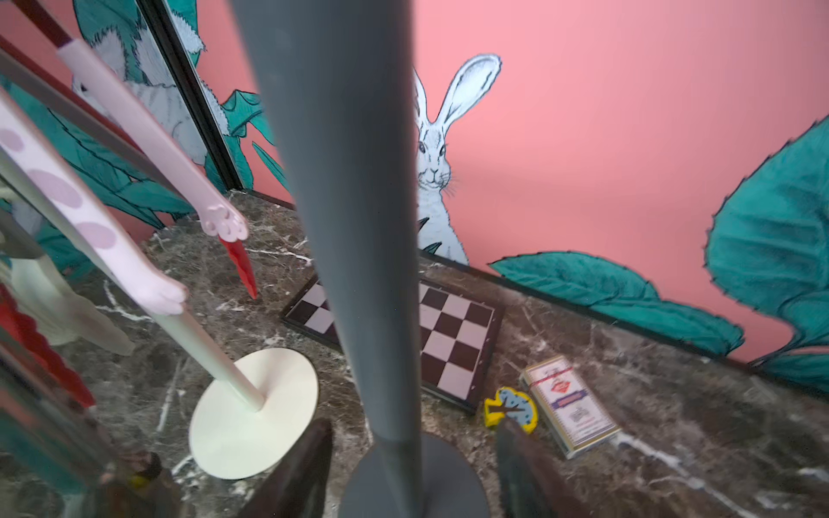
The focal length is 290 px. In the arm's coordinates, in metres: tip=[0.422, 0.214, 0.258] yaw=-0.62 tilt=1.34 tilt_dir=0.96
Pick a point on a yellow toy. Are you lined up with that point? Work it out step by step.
Yellow toy: at (514, 405)
Where the gripper would land, going straight down: (412, 431)
Gap right in the image ≈ 0.111 m
Gap up in the image ≈ 0.117 m
Image right, in the arm's axes = (cos(yaw), sin(yaw)) = (cos(-0.62), sin(-0.62)) = (0.814, -0.581)
Image up, in the arm's axes = (-sin(yaw), cos(yaw)) = (0.581, 0.814)
Move = gap right × image right + gap up × image up = 0.111 × (0.814, -0.581) + 0.117 × (0.581, 0.814) = (0.158, 0.031) m
Goal = tip + move = (0.422, 0.214) + (0.158, 0.031) = (0.580, 0.245) m
Distance to move = √(0.158² + 0.031²) = 0.161 m
Lined up (within 0.02 m)? 0.161 ≥ 0.02, so no
